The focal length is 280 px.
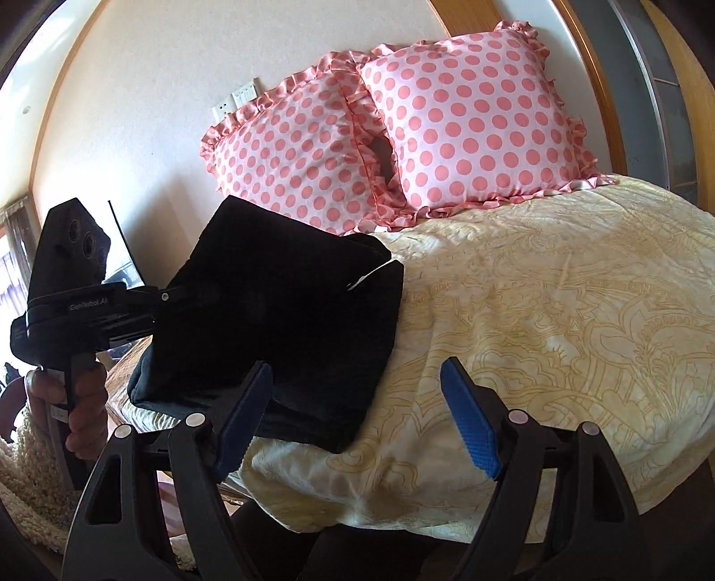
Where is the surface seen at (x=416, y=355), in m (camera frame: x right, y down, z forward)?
(0.044, 0.049, 0.199)

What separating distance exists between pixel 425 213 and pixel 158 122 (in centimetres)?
99.7

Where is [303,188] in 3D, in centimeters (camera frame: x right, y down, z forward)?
(-11.8, -22.4, 56.8)

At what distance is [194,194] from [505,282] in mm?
952

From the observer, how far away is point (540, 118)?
34.2cm

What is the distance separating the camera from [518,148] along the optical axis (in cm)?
37.5

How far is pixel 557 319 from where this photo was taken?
0.168 m

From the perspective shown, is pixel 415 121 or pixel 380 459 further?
pixel 415 121

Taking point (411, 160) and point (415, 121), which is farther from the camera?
point (411, 160)

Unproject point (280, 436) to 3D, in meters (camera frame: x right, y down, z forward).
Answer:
(-0.051, 0.097, 0.159)

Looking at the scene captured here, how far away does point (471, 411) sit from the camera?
80 millimetres

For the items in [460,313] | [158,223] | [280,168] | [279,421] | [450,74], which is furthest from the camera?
[158,223]

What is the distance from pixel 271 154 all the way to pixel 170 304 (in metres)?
0.536

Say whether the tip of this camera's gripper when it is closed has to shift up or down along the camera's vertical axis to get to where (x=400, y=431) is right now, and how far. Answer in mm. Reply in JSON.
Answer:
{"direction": "down", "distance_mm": 46}

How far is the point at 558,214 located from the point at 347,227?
0.403m

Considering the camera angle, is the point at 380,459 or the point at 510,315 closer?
the point at 380,459

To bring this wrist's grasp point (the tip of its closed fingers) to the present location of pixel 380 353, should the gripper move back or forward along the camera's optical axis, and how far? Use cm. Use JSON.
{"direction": "forward", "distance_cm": 7.7}

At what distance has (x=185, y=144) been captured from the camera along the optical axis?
27.49 inches

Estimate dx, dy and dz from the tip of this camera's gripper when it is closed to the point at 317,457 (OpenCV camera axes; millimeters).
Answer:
(-26, 67, 17)

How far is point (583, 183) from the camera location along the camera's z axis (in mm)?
355

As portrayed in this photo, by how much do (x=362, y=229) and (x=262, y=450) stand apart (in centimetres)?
44.7

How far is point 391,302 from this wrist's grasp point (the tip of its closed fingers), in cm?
13.4

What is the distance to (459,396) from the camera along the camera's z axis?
0.300ft

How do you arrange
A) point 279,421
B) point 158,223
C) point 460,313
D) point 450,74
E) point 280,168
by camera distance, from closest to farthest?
point 279,421, point 460,313, point 450,74, point 280,168, point 158,223

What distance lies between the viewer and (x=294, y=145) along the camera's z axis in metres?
0.551

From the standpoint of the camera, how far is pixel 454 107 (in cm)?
39.2

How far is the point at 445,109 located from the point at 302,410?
0.506 meters
